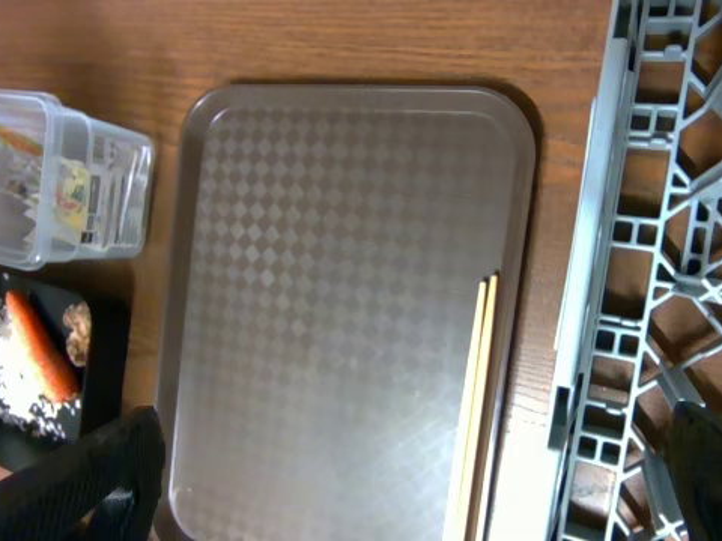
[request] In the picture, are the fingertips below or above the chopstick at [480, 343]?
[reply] Below.
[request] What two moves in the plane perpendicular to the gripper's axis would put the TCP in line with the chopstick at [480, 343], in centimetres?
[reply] 4.1 centimetres to the right; 11.4 centimetres down.
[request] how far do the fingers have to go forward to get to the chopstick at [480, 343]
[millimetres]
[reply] Approx. 211 millimetres.
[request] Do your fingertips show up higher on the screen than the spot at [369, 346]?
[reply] No.
